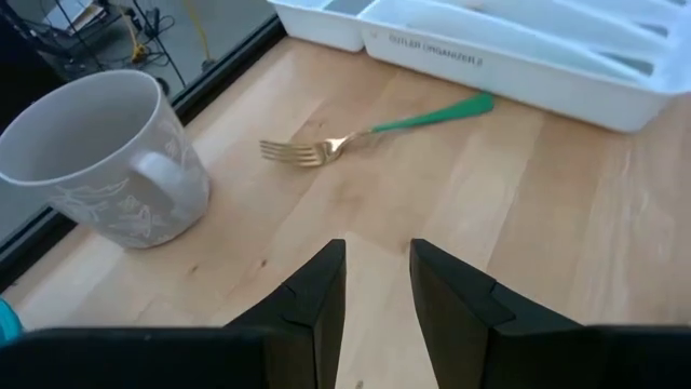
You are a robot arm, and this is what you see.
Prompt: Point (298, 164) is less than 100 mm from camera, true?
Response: No

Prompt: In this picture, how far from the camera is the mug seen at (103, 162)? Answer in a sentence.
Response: The mug seen at (103, 162) is at a depth of 190 mm.

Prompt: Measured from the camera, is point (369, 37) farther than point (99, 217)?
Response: Yes

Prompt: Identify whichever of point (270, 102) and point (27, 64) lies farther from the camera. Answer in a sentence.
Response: Seen from the camera, of point (270, 102) and point (27, 64) the further one is point (27, 64).

